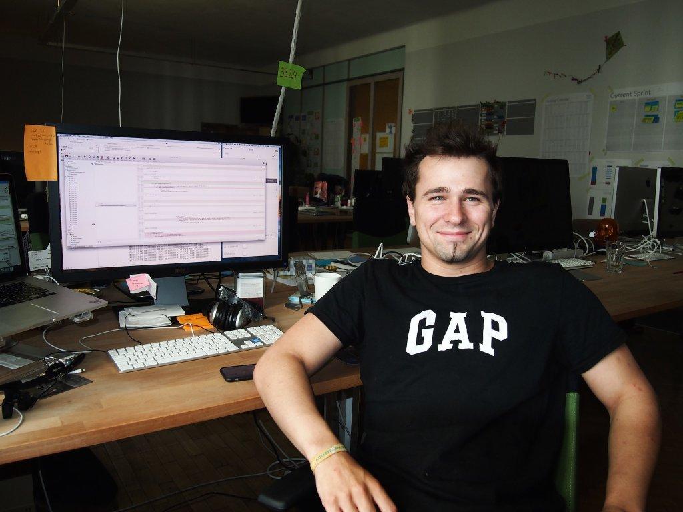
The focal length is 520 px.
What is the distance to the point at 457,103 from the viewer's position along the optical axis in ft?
19.0

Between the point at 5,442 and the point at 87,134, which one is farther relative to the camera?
the point at 87,134

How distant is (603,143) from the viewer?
453cm

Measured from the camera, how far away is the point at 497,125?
17.7ft

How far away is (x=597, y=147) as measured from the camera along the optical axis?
4.58 meters

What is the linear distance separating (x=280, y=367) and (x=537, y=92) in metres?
4.79

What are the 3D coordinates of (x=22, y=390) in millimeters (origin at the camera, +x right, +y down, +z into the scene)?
(-594, 250, 963)

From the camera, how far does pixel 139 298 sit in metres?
1.59

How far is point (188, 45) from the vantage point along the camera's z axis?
25.5 feet

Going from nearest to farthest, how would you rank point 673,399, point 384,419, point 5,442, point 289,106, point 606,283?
1. point 5,442
2. point 384,419
3. point 606,283
4. point 673,399
5. point 289,106

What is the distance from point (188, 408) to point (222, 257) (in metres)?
0.63

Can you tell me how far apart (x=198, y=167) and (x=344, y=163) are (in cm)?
643

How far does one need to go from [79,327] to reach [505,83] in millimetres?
4946

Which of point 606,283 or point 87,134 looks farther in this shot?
point 606,283

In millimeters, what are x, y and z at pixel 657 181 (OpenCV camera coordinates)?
(1832, -430, 2992)

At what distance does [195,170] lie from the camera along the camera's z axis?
1415 millimetres

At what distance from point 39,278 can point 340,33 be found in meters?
6.14

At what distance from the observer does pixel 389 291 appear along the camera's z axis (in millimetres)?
1148

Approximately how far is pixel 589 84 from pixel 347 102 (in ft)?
12.1

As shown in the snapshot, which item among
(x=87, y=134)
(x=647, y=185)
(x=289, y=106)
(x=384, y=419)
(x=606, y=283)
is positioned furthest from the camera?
(x=289, y=106)

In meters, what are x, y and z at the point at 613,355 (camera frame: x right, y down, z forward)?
(0.54, 0.20, 1.02)

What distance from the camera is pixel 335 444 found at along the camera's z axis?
3.03 feet

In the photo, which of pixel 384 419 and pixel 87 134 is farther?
pixel 87 134
